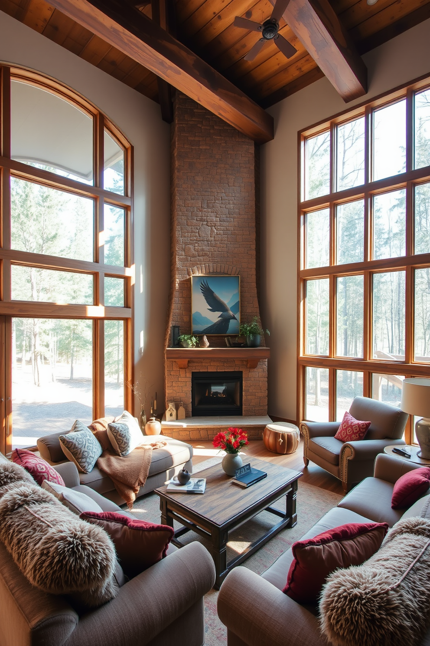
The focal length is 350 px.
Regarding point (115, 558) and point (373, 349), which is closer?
point (115, 558)

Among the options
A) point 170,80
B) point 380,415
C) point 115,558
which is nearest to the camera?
point 115,558

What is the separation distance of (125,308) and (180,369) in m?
1.40

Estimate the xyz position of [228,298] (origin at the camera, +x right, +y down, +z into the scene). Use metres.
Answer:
(0.24, -0.44, 6.20)

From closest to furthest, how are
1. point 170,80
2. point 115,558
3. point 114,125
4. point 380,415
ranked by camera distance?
1. point 115,558
2. point 380,415
3. point 170,80
4. point 114,125

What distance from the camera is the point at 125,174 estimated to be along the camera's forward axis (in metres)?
6.03

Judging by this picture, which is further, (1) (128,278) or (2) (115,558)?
(1) (128,278)

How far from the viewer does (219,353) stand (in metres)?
5.86

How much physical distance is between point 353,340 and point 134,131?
5105mm

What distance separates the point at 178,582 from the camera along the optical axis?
1.67m

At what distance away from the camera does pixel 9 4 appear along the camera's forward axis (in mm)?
4371

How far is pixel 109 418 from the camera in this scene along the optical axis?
13.4ft

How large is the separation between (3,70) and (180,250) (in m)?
3.35

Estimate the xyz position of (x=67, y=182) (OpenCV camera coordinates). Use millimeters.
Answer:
(-2161, -2059, 5109)

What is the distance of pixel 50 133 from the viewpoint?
16.4 feet

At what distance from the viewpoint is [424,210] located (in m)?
4.80

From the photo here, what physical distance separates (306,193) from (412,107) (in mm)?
1852

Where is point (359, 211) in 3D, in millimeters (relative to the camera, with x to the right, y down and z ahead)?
(2284, -1769, 5516)

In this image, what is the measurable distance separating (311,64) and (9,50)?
4.38m

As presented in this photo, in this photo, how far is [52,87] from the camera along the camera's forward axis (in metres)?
5.03

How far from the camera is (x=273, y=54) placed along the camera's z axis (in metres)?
5.45

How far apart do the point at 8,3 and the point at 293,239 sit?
16.6ft
